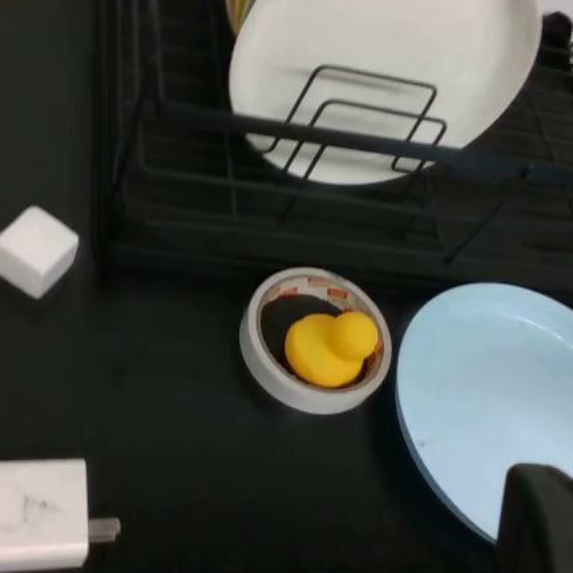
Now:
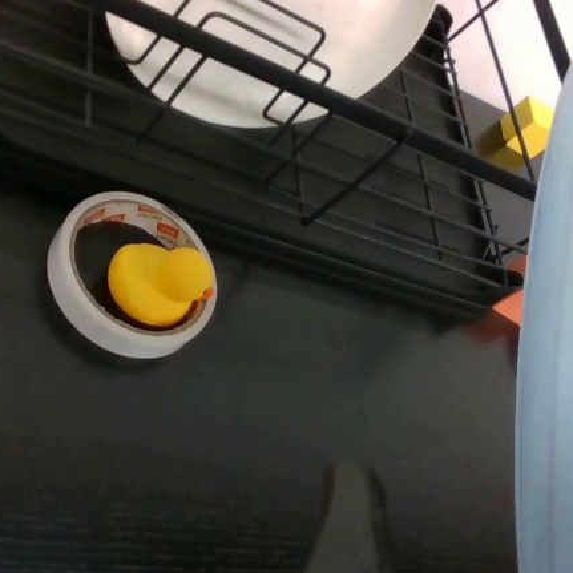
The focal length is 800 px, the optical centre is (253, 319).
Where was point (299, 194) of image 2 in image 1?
[437, 236]
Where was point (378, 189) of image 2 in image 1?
[519, 212]
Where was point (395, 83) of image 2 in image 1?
[523, 103]
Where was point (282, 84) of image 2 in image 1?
[397, 152]
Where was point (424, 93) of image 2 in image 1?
[556, 105]
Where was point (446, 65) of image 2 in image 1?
out of view
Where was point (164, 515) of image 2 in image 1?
[352, 554]
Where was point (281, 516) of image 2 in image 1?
[464, 545]
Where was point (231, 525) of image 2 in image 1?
[417, 558]
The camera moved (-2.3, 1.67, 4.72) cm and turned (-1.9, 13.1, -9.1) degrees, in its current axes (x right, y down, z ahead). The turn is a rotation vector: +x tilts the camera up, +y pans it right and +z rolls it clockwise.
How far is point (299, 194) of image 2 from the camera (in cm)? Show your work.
Same point in image 1: (437, 236)
Lens distortion: small
Without the rotation = (437, 236) rotated by (1.9, -13.1, 9.1) degrees = (265, 227)
Shift in x = 265 − 299 = -34 px
Pixels from centre = 265 − 253 = 12 px
Depth = (focal length × move right − pixels from centre × move ahead) ÷ shift = (800 × (-2.3) − 12 × 4.72) ÷ (-34) = (-1840 − 56.64) ÷ (-34) = -1896.64 ÷ (-34) = 55.8 cm
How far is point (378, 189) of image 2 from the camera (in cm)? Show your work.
Same point in image 1: (519, 212)
Lens distortion: small
Without the rotation = (519, 212) rotated by (1.9, -13.1, 9.1) degrees = (343, 218)
Shift in x = 343 − 378 = -35 px
Pixels from centre = 343 − 253 = 90 px
Depth = (focal length × move right − pixels from centre × move ahead) ÷ shift = (800 × (-2.3) − 90 × 4.72) ÷ (-35) = (-1840 − 424.8) ÷ (-35) = -2264.8 ÷ (-35) = 64.7 cm
